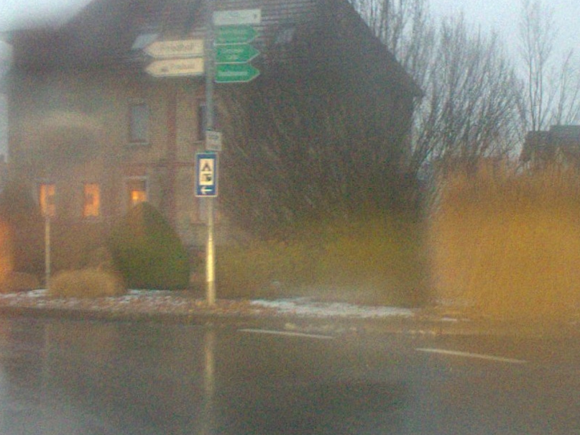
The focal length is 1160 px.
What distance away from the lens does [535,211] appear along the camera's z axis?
52.7ft

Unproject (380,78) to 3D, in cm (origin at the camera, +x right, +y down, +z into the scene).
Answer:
(183, -267, 2334)

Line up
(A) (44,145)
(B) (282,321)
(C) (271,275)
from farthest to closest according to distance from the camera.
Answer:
(A) (44,145), (C) (271,275), (B) (282,321)

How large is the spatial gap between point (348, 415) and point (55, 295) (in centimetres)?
1139

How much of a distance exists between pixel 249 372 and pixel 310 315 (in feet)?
13.1

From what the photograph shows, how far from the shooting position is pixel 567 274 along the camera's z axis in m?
16.2

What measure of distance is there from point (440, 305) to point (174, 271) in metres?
7.64

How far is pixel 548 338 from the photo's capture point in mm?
15191

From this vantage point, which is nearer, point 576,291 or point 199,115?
point 576,291

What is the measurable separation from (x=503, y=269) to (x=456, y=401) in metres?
1.91

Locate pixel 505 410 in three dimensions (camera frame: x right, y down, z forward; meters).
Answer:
(2.96, 2.53, 16.00)

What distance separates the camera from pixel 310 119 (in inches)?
899

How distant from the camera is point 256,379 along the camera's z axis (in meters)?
23.1

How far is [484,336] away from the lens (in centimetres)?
1525

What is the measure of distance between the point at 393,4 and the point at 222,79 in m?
8.02

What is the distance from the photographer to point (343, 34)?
931 inches

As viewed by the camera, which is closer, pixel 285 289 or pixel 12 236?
pixel 285 289

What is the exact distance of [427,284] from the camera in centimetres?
1853

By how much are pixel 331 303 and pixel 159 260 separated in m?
7.89

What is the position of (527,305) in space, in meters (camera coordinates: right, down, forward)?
(3.33, 1.18, 16.31)

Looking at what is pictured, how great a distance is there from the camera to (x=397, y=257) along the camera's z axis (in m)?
18.3

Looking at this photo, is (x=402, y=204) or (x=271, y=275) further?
(x=402, y=204)

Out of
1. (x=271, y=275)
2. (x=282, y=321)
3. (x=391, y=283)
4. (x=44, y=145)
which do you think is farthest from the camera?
(x=44, y=145)
